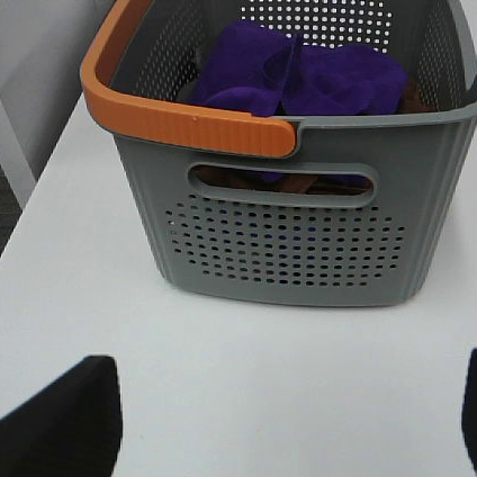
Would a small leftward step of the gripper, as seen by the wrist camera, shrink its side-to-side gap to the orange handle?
yes
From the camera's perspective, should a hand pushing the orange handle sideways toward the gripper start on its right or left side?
left
